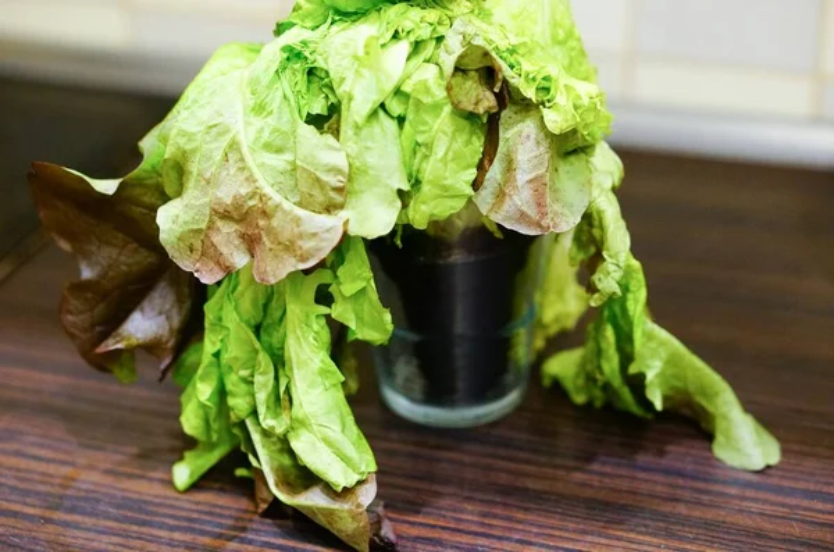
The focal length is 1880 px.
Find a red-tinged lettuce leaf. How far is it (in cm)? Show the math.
Location: (116, 269)
Edge pixels: (66, 168), (163, 366)
Apparent size = √((163 − 66)² + (366 − 168)²) = 220 px
True size ≈ 10.2 cm
Distance = focal length × true size / apparent size = 1880 × 10.2 / 220 = 87.2 cm
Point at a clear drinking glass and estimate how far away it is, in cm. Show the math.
Location: (458, 324)
Edge pixels: (444, 426), (470, 228)
Apparent size = √((470 − 444)² + (426 − 228)²) = 200 px
True size ≈ 9.5 cm
Distance = focal length × true size / apparent size = 1880 × 9.5 / 200 = 89.3 cm
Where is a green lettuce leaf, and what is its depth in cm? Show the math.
Location: (281, 396)
Edge pixels: (248, 269), (345, 541)
Apparent size = √((345 − 248)² + (541 − 269)²) = 289 px
True size ≈ 12.9 cm
Distance = focal length × true size / apparent size = 1880 × 12.9 / 289 = 83.9 cm
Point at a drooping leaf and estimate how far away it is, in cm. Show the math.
Location: (249, 170)
Edge pixels: (246, 45), (260, 281)
Apparent size = √((260 − 246)² + (281 − 45)²) = 236 px
True size ≈ 9.9 cm
Distance = focal length × true size / apparent size = 1880 × 9.9 / 236 = 78.9 cm
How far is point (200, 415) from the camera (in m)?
0.876
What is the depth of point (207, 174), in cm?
79.2
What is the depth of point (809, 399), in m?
0.940
